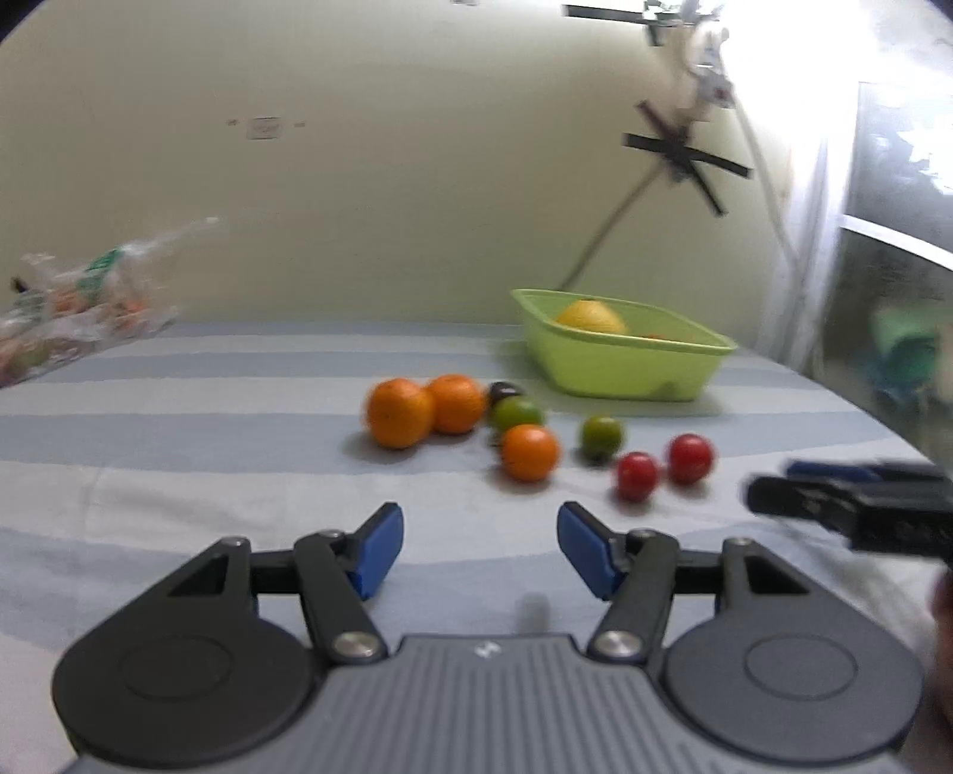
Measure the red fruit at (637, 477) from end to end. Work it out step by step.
True size ≈ 2.6 cm
Edge pixels: (637, 452), (637, 502)
Apparent size = 502 - 452 = 50 px
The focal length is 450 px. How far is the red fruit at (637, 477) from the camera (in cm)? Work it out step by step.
Distance from the camera = focal length * true size / apparent size = 450 * 2.6 / 50 = 23.4 cm
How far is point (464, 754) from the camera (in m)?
0.04
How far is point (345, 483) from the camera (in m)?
0.21
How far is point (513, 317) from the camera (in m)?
0.53
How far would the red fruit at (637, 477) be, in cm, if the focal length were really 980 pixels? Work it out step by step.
Distance from the camera = focal length * true size / apparent size = 980 * 2.6 / 50 = 51.0 cm
